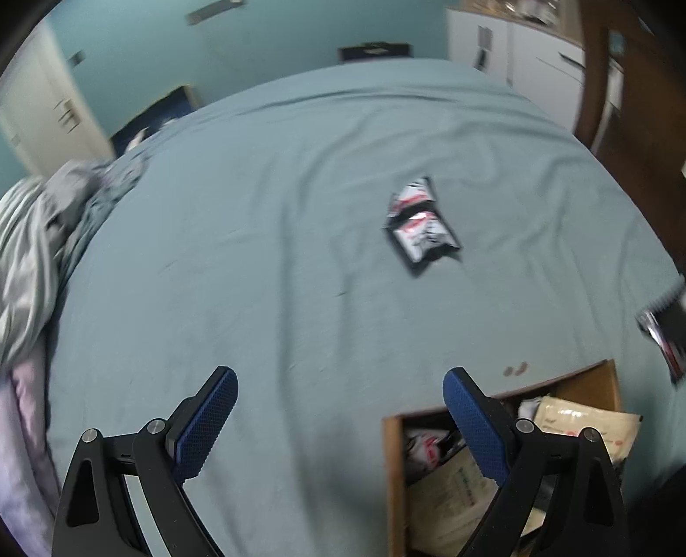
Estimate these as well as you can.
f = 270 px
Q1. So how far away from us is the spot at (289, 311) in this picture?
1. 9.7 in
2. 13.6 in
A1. 1

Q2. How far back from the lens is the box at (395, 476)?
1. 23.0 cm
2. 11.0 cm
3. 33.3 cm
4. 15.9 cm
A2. 2

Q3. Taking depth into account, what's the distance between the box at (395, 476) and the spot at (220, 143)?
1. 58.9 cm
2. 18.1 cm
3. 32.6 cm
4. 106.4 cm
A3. 1

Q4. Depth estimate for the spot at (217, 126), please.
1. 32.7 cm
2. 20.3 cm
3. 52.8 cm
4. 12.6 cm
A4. 3

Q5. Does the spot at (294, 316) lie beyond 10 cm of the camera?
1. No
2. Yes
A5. 2

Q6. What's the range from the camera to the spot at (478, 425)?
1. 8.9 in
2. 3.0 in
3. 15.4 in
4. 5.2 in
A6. 2

